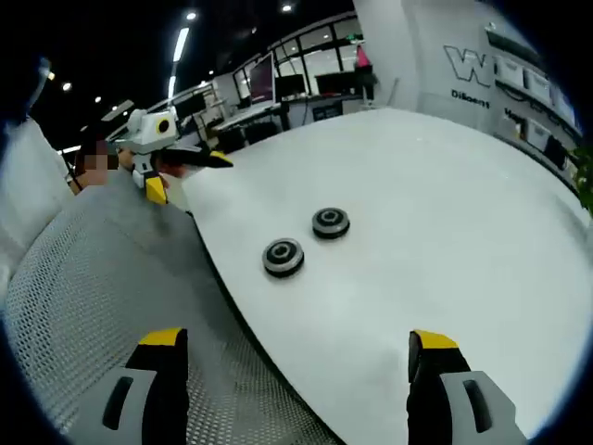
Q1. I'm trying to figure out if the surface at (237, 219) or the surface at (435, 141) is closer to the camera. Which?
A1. The surface at (237, 219)

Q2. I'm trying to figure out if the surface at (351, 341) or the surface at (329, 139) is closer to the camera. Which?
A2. The surface at (351, 341)

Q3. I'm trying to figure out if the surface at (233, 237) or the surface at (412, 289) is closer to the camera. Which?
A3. The surface at (412, 289)

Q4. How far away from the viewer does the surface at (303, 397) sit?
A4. 10.6 cm

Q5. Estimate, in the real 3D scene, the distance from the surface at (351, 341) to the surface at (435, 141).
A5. 51.1 cm

